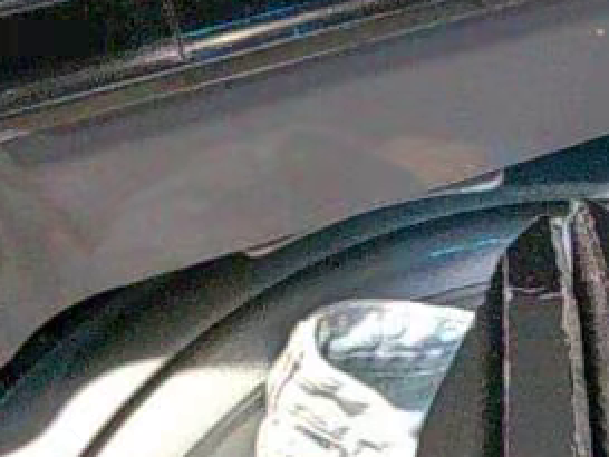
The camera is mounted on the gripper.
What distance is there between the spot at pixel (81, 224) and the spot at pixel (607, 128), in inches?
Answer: About 7.3 inches.
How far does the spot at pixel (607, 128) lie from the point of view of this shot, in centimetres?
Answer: It's about 32.6 centimetres away.
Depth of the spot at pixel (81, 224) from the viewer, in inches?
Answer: 11.7 inches from the camera.
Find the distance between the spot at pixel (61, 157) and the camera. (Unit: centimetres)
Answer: Maybe 28.3 centimetres.
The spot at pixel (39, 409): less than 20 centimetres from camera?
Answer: No.
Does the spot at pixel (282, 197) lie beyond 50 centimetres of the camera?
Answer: No.
